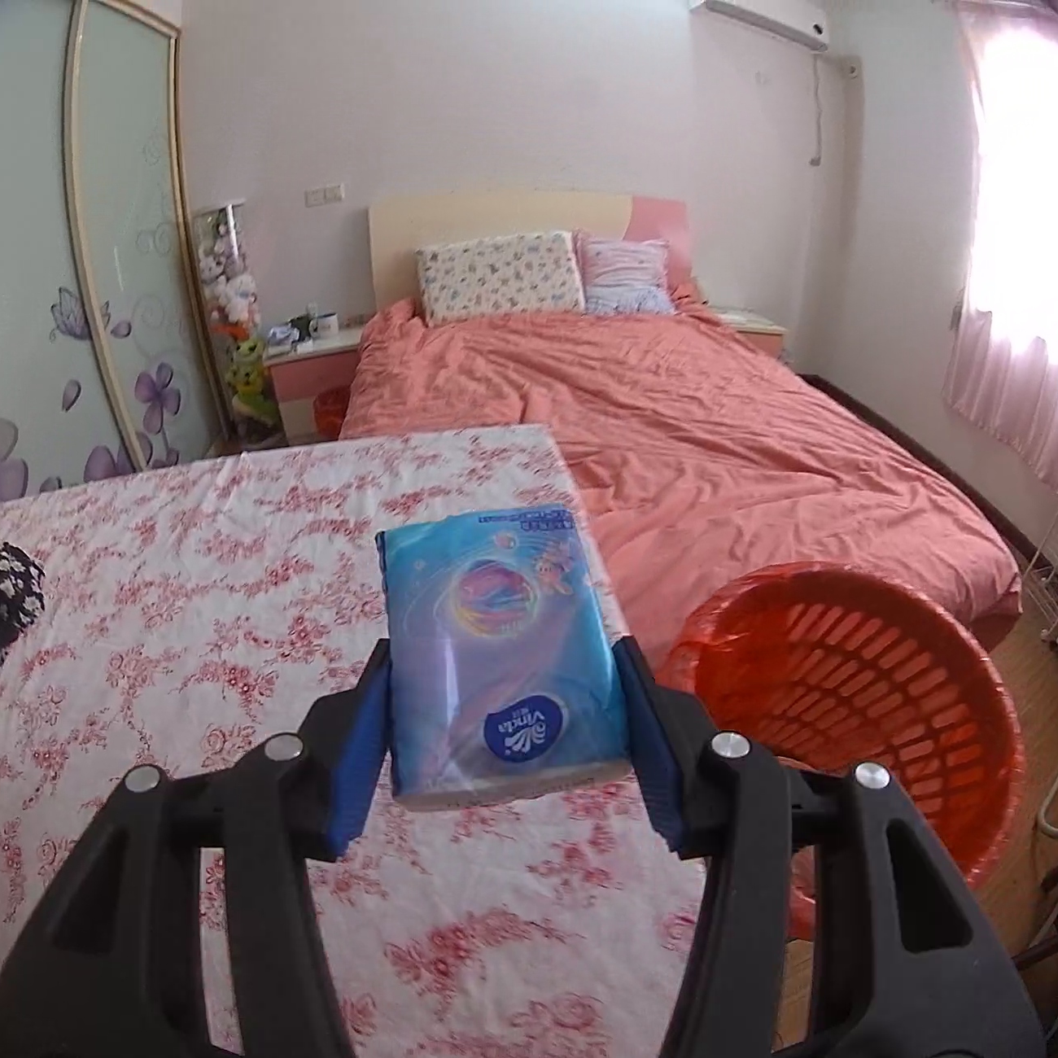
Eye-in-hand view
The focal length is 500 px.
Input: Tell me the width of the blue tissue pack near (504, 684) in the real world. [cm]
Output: Approximately 5.0 centimetres.
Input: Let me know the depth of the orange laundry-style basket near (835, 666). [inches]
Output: It's 14.4 inches away.
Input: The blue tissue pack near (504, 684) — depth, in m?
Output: It's roughly 0.105 metres from the lens.
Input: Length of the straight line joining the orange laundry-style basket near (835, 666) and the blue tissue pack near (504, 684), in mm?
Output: 401 millimetres
